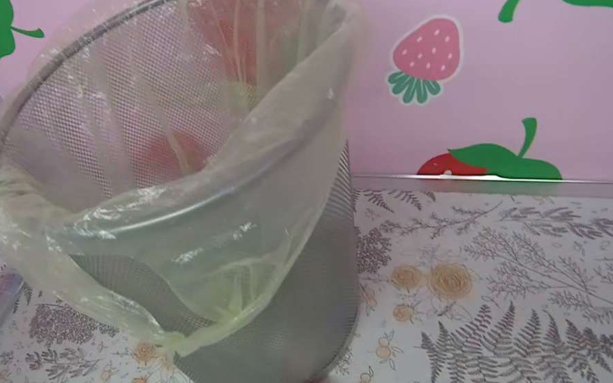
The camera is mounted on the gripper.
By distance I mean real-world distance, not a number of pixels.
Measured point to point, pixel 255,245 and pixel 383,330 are 27 cm apart.
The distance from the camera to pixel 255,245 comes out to 25 cm.
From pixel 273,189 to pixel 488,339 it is 30 cm.
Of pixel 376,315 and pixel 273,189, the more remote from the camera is pixel 376,315.
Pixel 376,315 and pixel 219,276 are 27 cm apart.
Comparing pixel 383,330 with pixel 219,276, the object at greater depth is pixel 383,330.
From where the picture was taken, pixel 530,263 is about 49 cm away.
